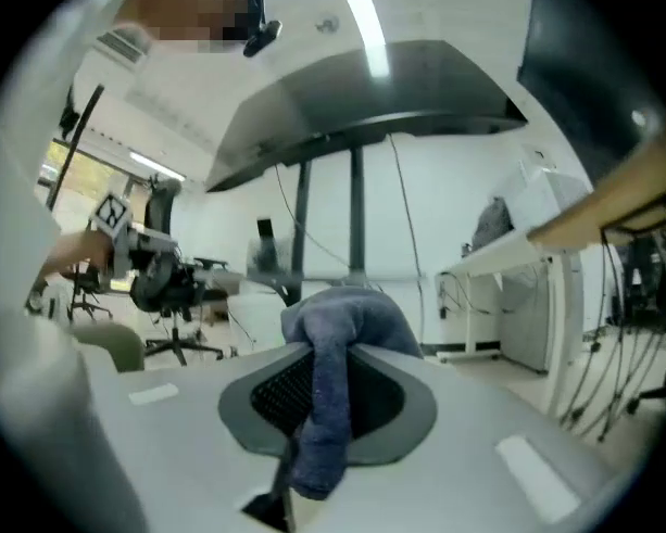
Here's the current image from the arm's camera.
**Give the depth of point (x=359, y=349) relative to the camera.
A. 14 centimetres B. 22 centimetres C. 9 centimetres**
C

**What's the distance from my viewpoint to point (x=325, y=322)?
A. 10 centimetres B. 17 centimetres C. 3 centimetres D. 6 centimetres**
A

**Depth to the cloth at (x=338, y=344), please.
A. 5 centimetres B. 9 centimetres**
B

**Figure out whether point (x=236, y=386) or point (x=318, y=391) is nearer the camera.
A. point (x=236, y=386) B. point (x=318, y=391)**
A

